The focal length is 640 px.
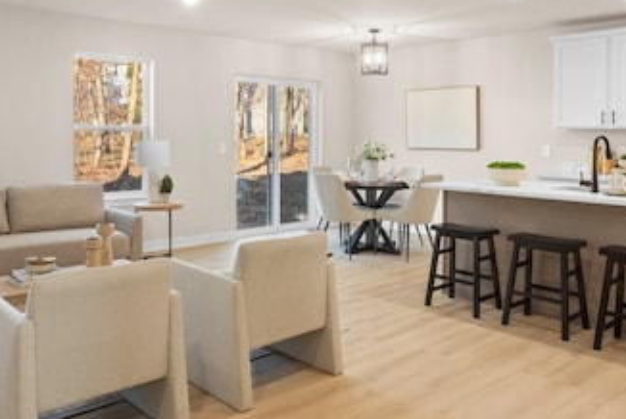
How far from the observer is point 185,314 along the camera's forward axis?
3.41 m

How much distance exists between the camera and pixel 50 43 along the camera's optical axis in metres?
5.95

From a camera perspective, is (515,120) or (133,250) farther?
(515,120)

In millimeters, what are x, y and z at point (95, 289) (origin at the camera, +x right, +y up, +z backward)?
(-884, -318, -2547)

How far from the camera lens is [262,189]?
8.21 m

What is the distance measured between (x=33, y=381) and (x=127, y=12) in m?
4.50

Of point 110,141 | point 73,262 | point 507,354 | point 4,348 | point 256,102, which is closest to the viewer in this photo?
point 4,348

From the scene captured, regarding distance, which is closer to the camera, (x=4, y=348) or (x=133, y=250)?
(x=4, y=348)

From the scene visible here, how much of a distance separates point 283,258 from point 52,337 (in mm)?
1234

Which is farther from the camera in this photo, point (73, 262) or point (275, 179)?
point (275, 179)

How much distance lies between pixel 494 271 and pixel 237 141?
3934mm

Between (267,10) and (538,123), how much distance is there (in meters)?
3.31

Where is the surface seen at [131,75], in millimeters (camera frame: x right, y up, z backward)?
(-1979, 1453, -6732)

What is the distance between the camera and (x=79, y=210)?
5.79 meters

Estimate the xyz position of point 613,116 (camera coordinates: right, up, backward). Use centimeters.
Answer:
(290, 92, -637)

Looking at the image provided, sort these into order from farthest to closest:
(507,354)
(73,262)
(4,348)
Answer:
(73,262)
(507,354)
(4,348)

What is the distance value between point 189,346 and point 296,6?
3570 mm

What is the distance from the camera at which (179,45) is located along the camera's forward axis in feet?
23.0

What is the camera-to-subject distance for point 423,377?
362 cm

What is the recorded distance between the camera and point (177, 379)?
9.46ft

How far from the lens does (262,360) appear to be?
3850 millimetres

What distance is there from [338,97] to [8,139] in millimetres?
4564

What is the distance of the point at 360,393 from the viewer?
11.2ft
